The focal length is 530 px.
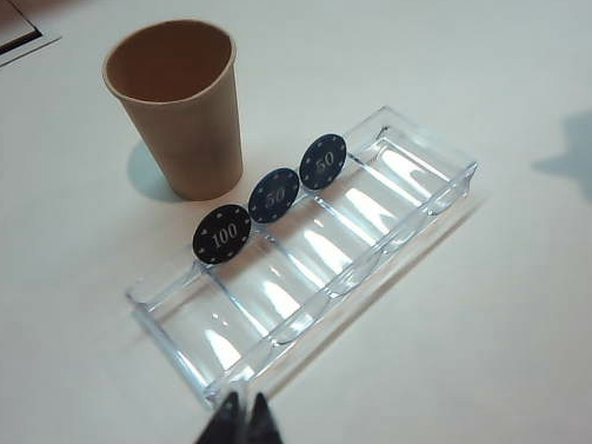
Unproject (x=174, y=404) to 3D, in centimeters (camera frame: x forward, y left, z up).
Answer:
(27.2, 6.1, -9.1)

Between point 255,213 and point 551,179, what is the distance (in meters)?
0.19

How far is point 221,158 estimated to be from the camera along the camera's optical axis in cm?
32.5

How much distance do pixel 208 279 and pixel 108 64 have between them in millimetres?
134

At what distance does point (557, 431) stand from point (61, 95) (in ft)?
1.33

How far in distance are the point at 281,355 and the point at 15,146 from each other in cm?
26.2

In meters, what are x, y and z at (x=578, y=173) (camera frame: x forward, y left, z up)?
(0.339, -0.179, 0.031)

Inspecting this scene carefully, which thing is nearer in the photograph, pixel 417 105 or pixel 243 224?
pixel 243 224

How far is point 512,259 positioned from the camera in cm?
30.5

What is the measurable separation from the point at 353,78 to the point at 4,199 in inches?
10.48

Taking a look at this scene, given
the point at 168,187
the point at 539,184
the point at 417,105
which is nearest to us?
the point at 539,184

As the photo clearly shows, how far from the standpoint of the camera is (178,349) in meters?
0.29

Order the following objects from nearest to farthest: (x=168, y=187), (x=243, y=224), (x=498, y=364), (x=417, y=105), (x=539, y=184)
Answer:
1. (x=498, y=364)
2. (x=243, y=224)
3. (x=539, y=184)
4. (x=168, y=187)
5. (x=417, y=105)

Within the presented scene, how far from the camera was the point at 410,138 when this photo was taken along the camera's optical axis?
1.210 feet

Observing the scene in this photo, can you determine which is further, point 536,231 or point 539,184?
point 539,184

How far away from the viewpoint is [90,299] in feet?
1.03

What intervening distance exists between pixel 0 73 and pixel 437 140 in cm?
36.6

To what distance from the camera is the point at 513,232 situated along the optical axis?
0.32 m

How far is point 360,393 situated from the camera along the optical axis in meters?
0.27

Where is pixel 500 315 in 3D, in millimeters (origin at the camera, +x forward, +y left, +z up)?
(286, -108, -49)

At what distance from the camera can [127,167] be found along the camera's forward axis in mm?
374

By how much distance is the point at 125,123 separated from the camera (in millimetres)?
402

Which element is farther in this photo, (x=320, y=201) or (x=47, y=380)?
(x=320, y=201)
